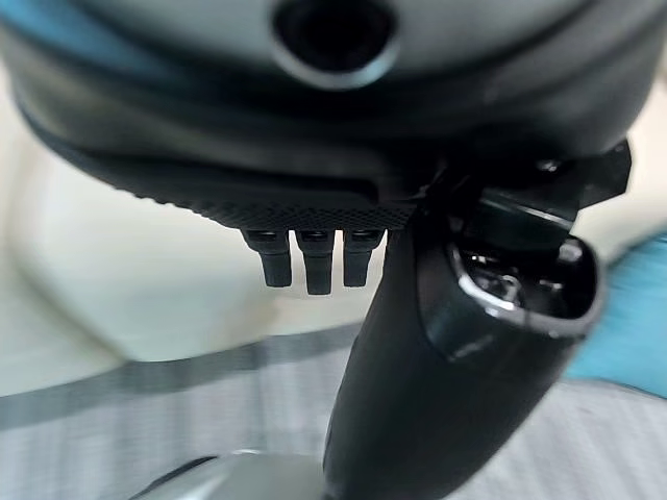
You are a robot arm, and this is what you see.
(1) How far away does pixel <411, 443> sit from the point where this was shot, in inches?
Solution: 3.2 in
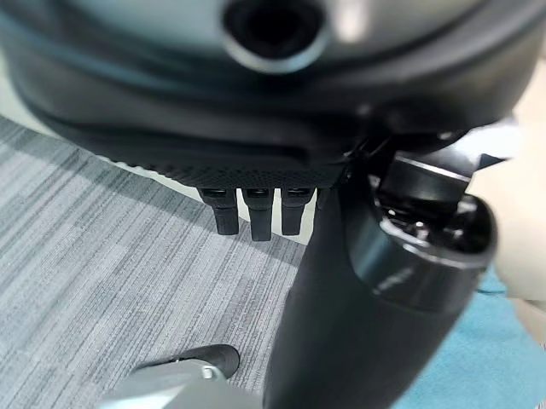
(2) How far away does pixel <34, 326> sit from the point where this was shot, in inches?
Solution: 20.2 in
